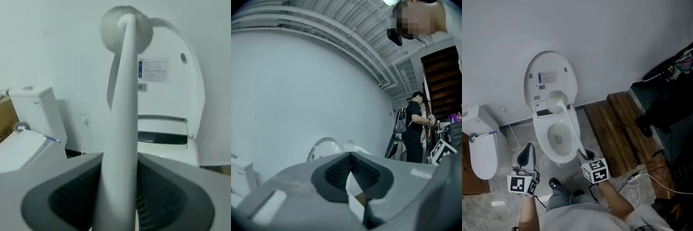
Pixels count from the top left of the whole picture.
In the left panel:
closest between the lid located at (177, 79) and the brush located at (123, 117): brush
closest between the spot at pixel (8, 126) and the spot at pixel (194, 135): spot at pixel (194, 135)
closest between the spot at pixel (220, 5) and the spot at pixel (12, 26): spot at pixel (220, 5)
closest between the spot at pixel (38, 94) and the spot at pixel (198, 21): spot at pixel (198, 21)
distance from the spot at pixel (207, 148) to the spot at pixel (38, 94) (inches): 41.4
camera range to the spot at pixel (207, 148) (inches): 31.5
the spot at pixel (198, 21) distance from the brush located at (123, 117) (inches): 25.8
